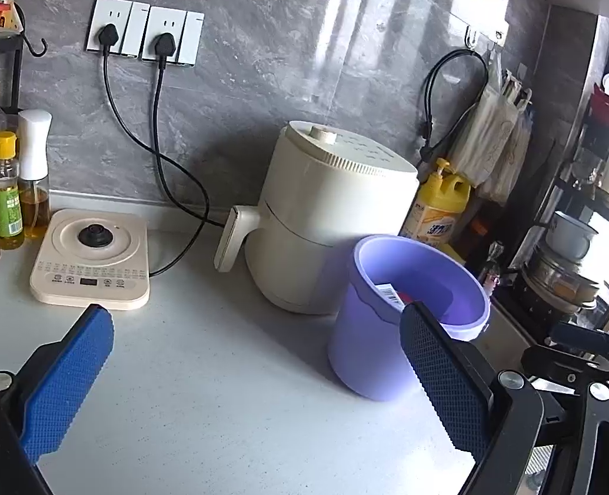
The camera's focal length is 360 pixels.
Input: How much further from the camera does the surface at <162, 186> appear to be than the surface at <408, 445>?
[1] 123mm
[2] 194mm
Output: 2
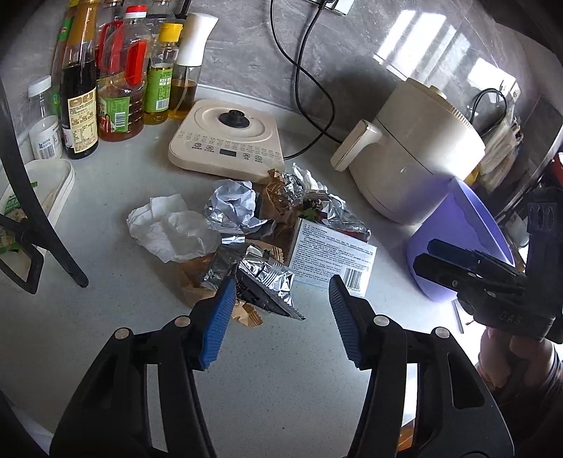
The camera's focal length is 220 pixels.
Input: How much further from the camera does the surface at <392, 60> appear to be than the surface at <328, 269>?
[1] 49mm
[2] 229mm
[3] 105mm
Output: 3
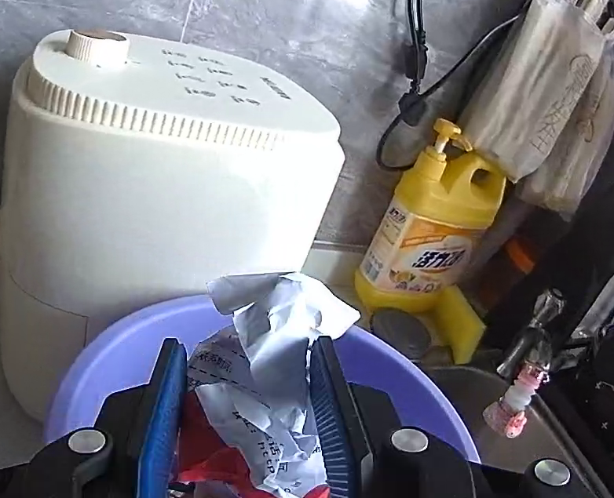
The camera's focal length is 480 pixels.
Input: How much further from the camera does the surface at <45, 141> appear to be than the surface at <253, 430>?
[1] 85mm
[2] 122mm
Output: 1
